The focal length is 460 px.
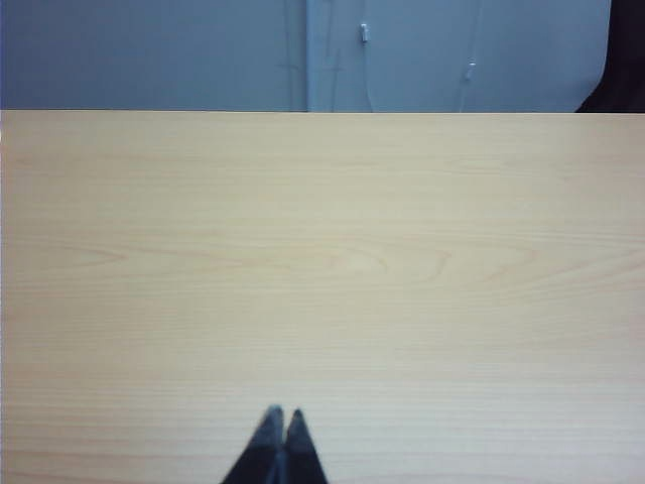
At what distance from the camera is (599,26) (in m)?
1.37

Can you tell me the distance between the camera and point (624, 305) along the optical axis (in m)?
0.34

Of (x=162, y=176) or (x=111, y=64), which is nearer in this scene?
(x=162, y=176)

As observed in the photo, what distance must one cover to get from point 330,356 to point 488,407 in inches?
3.88

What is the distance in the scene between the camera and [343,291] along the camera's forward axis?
35.0cm

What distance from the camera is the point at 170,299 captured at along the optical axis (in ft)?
1.12

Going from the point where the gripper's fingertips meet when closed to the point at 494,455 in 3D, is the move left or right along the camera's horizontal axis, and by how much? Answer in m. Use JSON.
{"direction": "right", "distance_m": 0.094}

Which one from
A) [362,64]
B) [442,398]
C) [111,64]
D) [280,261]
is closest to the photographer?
[442,398]

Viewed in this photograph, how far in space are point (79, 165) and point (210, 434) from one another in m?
0.41

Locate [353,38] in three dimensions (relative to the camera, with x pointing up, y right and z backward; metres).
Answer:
(0.667, 0.072, -1.499)

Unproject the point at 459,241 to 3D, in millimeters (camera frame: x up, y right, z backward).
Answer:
(2, 115, -410)

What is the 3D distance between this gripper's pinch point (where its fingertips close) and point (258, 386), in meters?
0.19

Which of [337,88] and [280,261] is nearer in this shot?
[280,261]

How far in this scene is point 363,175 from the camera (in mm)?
522

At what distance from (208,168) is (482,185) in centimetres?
31.2

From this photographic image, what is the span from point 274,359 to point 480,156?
1.315ft

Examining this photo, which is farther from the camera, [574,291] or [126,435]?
[574,291]

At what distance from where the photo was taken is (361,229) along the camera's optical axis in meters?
0.42

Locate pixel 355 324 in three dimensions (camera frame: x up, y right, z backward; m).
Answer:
(-0.057, 0.017, -0.321)

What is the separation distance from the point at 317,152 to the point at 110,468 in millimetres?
422

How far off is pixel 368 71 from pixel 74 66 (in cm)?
89.0

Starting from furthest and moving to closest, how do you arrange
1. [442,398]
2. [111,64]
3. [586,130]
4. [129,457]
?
[111,64]
[586,130]
[442,398]
[129,457]

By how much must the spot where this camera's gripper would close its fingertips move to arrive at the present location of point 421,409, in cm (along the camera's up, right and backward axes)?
(-5.7, 6.1, -16.7)

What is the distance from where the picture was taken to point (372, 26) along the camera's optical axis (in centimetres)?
149.5

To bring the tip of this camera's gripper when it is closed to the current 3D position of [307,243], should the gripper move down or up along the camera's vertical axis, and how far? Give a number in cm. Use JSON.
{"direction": "up", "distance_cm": 3.8}

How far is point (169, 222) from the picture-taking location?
17.00 inches

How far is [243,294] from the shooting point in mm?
345
